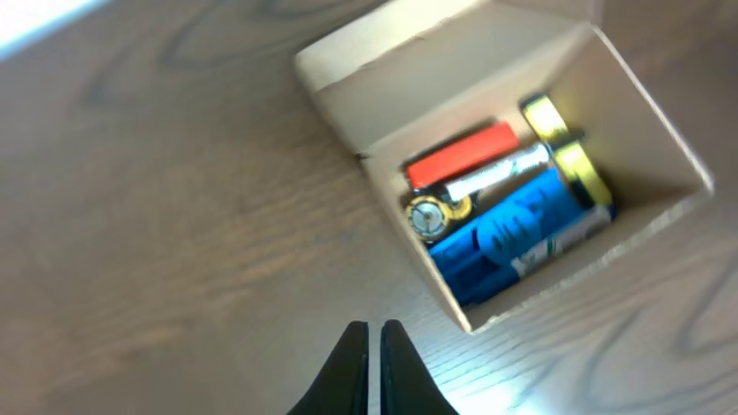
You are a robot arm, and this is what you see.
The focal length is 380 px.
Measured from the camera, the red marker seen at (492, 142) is 32 centimeters away.
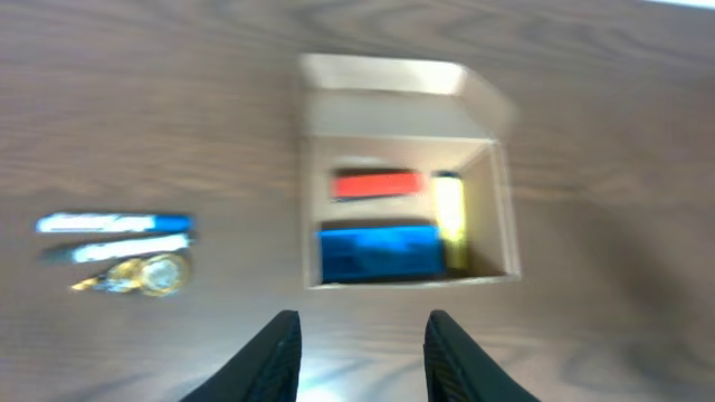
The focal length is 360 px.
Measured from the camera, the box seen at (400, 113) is 40 centimeters away.
